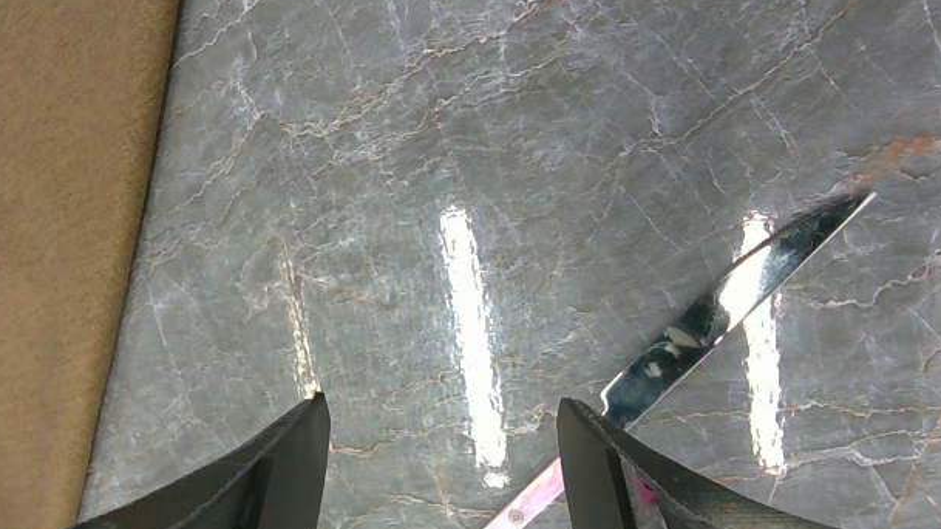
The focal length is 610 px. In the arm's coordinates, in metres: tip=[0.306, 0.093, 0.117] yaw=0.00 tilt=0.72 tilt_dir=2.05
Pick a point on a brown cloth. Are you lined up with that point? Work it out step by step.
Brown cloth: pixel (67, 36)
Spot straight below the gripper: (541, 323)
Offset right in the picture ≈ -0.234 m
Offset up in the picture ≈ 0.125 m
Picture right, in the arm's axes = (cos(yaw), sin(yaw)) = (cos(0.00), sin(0.00)) = (1.000, 0.000)
Picture up, in the arm's axes = (-sin(yaw), cos(yaw)) = (0.000, 1.000)
Move = offset right × picture right + offset up × picture up = -0.234 × (1.000, 0.000) + 0.125 × (0.000, 1.000) = (-0.234, 0.125) m
Target = tip + move = (0.306, 0.093) + (-0.234, 0.125) = (0.072, 0.218) m
Distance to move = √((-0.234)² + 0.125²) = 0.265 m
Lined up (within 0.02 m)? 0.265 ≥ 0.02, so no
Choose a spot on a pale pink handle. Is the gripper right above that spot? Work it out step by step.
Pale pink handle: pixel (547, 488)
Spot straight below the gripper: (541, 323)
Offset right in the picture ≈ 0.006 m
Offset up in the picture ≈ -0.072 m
Picture right, in the arm's axes = (cos(yaw), sin(yaw)) = (cos(0.00), sin(0.00)) = (1.000, 0.000)
Picture up, in the arm's axes = (-sin(yaw), cos(yaw)) = (0.000, 1.000)
Move = offset right × picture right + offset up × picture up = 0.006 × (1.000, 0.000) + (-0.072) × (0.000, 1.000) = (0.006, -0.072) m
Target = tip + move = (0.306, 0.093) + (0.006, -0.072) = (0.312, 0.021) m
Distance to move = √(0.006² + (-0.072)²) = 0.072 m
Lined up (within 0.02 m)? 0.072 ≥ 0.02, so no
